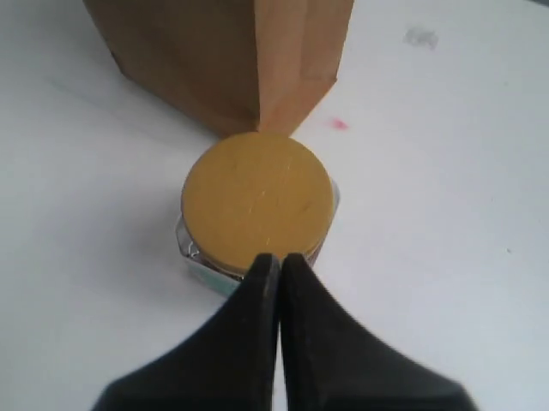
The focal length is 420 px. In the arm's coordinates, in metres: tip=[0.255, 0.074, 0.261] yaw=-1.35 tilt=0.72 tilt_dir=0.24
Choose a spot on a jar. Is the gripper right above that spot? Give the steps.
Jar: at (258, 194)
Going straight down, the gripper lands at: (271, 334)
Gap right in the image ≈ -0.010 m
Gap up in the image ≈ 0.076 m
Image right, in the arm's axes = (cos(yaw), sin(yaw)) = (cos(-1.35), sin(-1.35)) = (0.219, -0.976)
Image up, in the arm's axes = (-sin(yaw), cos(yaw)) = (0.976, 0.219)
Move = gap right * image right + gap up * image up = -0.010 * (0.219, -0.976) + 0.076 * (0.976, 0.219) = (0.072, 0.026) m
Goal = tip + move = (0.255, 0.074) + (0.072, 0.026) = (0.327, 0.100) m
Distance to move = sqrt(0.072^2 + 0.026^2) = 0.077 m
Lined up (within 0.02 m)? 0.077 >= 0.02, so no
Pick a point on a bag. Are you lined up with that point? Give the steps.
Bag: at (243, 64)
Going straight down, the gripper lands at: (271, 334)
Gap right in the image ≈ -0.024 m
Gap up in the image ≈ 0.181 m
Image right, in the arm's axes = (cos(yaw), sin(yaw)) = (cos(-1.35), sin(-1.35)) = (0.219, -0.976)
Image up, in the arm's axes = (-sin(yaw), cos(yaw)) = (0.976, 0.219)
Move = gap right * image right + gap up * image up = -0.024 * (0.219, -0.976) + 0.181 * (0.976, 0.219) = (0.171, 0.063) m
Goal = tip + move = (0.255, 0.074) + (0.171, 0.063) = (0.426, 0.137) m
Distance to move = sqrt(0.171^2 + 0.063^2) = 0.182 m
Lined up (within 0.02 m)? 0.182 >= 0.02, so no
